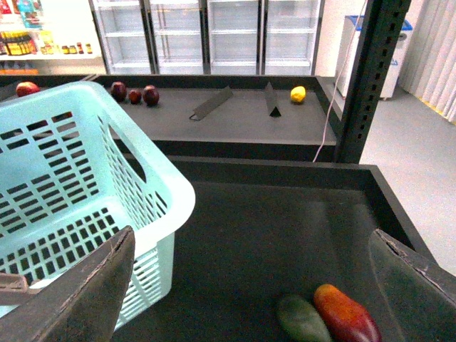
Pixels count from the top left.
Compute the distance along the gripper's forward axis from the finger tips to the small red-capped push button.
No small red-capped push button in view
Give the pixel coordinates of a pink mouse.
Can't see any pink mouse
